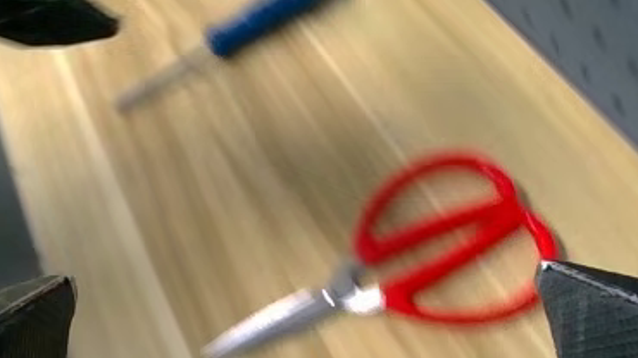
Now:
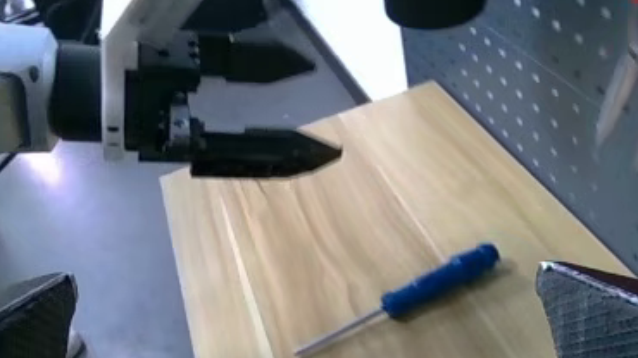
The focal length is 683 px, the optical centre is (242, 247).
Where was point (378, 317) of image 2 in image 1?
[200, 53]
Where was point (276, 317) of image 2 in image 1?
[90, 72]
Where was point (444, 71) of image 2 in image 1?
out of view
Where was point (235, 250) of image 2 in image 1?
out of view
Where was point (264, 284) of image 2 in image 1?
hidden
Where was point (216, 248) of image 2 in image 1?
hidden
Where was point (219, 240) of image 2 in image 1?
out of view
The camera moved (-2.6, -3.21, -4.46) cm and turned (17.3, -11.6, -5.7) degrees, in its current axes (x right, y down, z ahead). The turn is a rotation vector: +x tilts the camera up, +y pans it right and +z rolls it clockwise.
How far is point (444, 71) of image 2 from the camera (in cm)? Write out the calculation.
In image 1: out of view, so can't triangulate
Depth ~ 64.5 cm
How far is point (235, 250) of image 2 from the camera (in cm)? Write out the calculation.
In image 1: out of view, so can't triangulate
Depth ~ 56.6 cm
